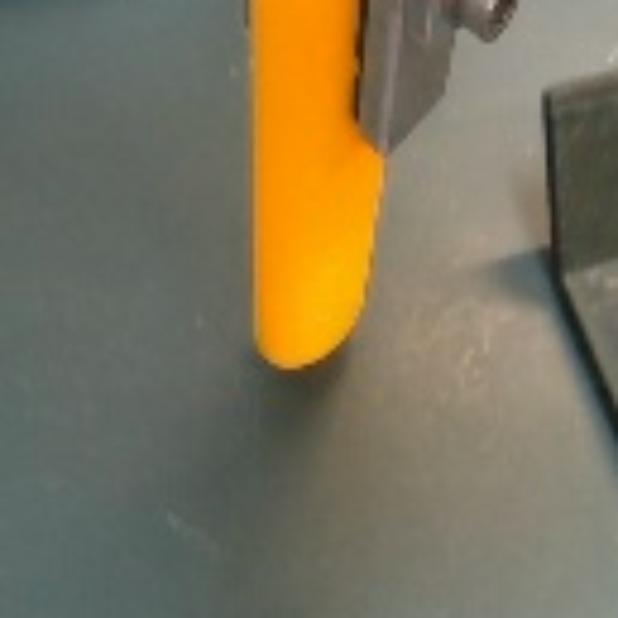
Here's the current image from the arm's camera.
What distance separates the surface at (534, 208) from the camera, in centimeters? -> Maybe 23.9 cm.
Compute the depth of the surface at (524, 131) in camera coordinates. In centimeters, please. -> Depth: 25.2 cm.
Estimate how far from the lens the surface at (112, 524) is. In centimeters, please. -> Roughly 19.3 cm from the viewpoint.
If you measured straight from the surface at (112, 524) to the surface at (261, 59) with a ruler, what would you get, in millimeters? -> I'd say 102 mm.
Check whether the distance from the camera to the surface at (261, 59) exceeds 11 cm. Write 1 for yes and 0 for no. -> 1
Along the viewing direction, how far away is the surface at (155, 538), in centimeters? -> I'd say 19.2 cm.
